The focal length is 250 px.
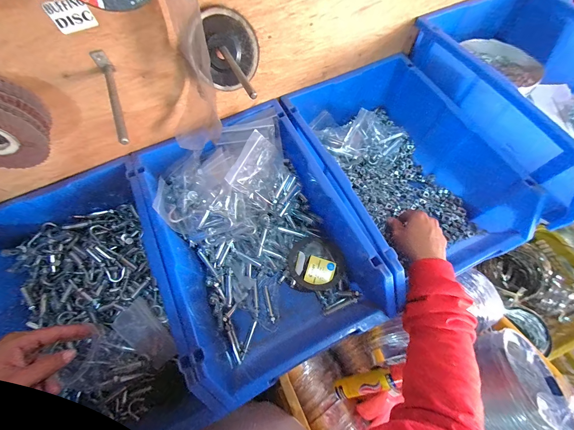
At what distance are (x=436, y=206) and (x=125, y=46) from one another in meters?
0.62

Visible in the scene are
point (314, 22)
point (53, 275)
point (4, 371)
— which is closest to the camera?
point (4, 371)

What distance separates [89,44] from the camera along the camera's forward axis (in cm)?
30.0

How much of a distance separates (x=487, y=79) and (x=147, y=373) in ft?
2.61

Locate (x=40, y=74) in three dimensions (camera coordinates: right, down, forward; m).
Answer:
(-0.299, -0.171, 0.303)

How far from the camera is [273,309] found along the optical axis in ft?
1.62

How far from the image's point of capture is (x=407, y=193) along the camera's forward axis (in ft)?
1.89

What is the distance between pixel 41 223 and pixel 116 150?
8.22 inches

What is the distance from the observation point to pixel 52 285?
0.45 meters

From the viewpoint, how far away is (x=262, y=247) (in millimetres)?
476

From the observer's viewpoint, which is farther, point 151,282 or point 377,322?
point 151,282

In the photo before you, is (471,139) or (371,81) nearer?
(471,139)

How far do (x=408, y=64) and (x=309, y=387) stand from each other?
73.7 centimetres

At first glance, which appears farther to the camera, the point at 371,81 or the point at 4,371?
the point at 371,81

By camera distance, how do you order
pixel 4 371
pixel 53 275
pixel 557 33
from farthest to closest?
pixel 557 33
pixel 53 275
pixel 4 371

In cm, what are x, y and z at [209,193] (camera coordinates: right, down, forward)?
(-14.2, -4.0, 45.9)

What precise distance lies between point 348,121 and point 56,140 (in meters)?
0.58

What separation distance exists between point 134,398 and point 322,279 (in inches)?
15.15

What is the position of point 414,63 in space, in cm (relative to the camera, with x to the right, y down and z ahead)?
(26.8, -32.0, 52.6)

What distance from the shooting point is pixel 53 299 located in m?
0.45

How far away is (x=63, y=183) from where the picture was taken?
1.424 ft

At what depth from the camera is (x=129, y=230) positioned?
0.52m

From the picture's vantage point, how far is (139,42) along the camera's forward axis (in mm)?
319
